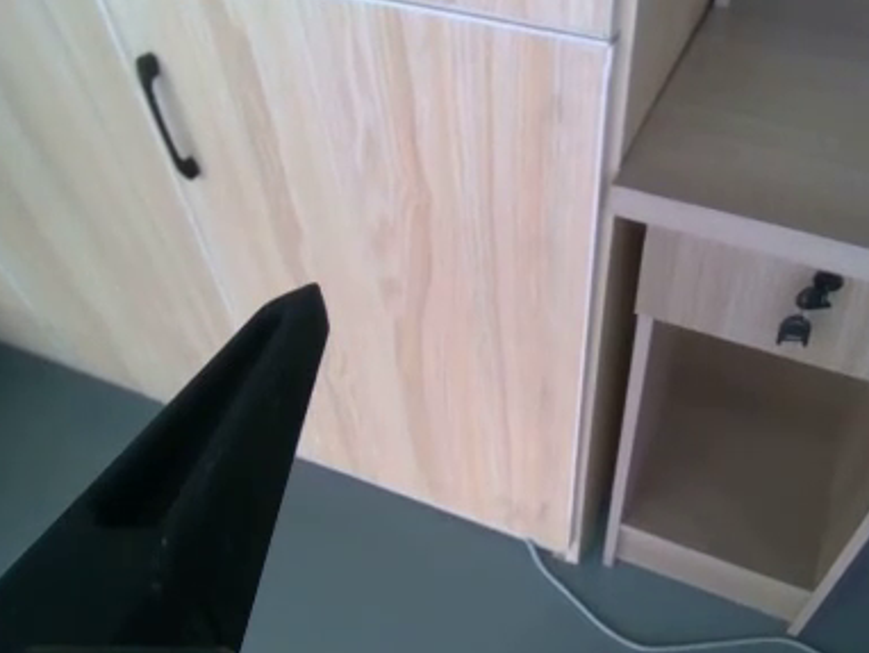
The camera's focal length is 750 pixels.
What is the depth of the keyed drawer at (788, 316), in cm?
60.2
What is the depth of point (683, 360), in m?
1.152
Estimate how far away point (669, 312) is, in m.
0.649
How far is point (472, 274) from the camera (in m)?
0.685
